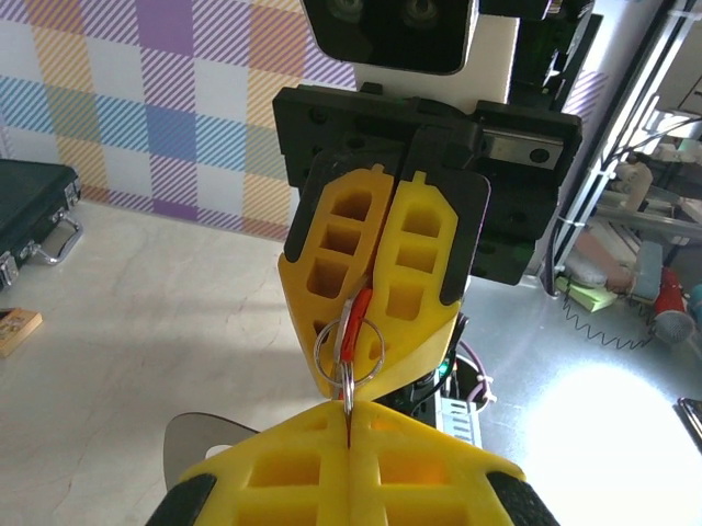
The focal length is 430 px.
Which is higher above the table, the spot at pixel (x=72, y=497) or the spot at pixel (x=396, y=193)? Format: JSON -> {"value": "spot at pixel (x=396, y=193)"}
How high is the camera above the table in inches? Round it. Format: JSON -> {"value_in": 16}
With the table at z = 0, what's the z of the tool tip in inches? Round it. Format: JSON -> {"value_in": 13}
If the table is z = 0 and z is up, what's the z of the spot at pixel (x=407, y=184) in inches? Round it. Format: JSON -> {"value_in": 14}
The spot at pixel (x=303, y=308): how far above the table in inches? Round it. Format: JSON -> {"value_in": 13}
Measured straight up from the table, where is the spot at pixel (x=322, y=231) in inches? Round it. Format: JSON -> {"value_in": 13}
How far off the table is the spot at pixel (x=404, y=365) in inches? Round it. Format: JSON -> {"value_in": 12}
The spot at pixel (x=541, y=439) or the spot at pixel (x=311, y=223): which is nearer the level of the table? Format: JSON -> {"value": "spot at pixel (x=541, y=439)"}
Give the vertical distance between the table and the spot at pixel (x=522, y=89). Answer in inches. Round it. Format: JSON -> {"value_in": 14}
